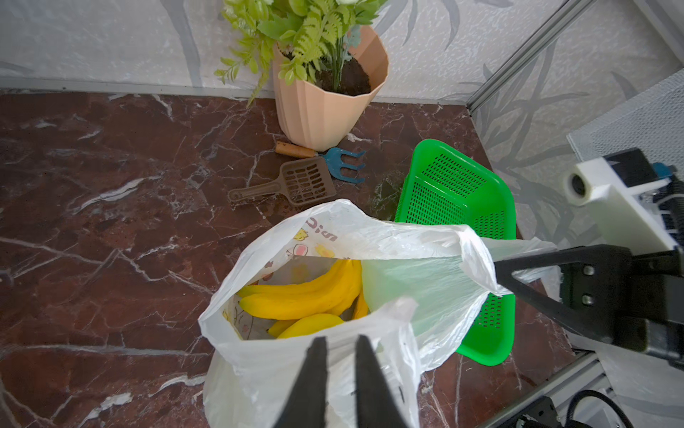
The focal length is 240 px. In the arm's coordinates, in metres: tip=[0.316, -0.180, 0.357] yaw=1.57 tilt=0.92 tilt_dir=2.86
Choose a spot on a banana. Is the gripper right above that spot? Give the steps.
Banana: pixel (314, 323)
Going straight down, the gripper lands at: (269, 327)
Offset right in the image ≈ 0.053 m
Offset up in the image ≈ 0.006 m
Image right, in the arm's axes = (cos(yaw), sin(yaw)) = (cos(1.57), sin(1.57)) = (0.001, 1.000)
Image up, in the arm's axes = (-sin(yaw), cos(yaw)) = (-1.000, 0.001)
Move = offset right × image right + offset up × image up = 0.053 × (0.001, 1.000) + 0.006 × (-1.000, 0.001) = (-0.006, 0.053) m
New position = tip + move = (0.316, -0.180) + (-0.006, 0.053) = (0.310, -0.127) m
Distance to move = √((-0.006)² + 0.053²) = 0.053 m
Lined up (within 0.02 m)? 0.053 ≥ 0.02, so no
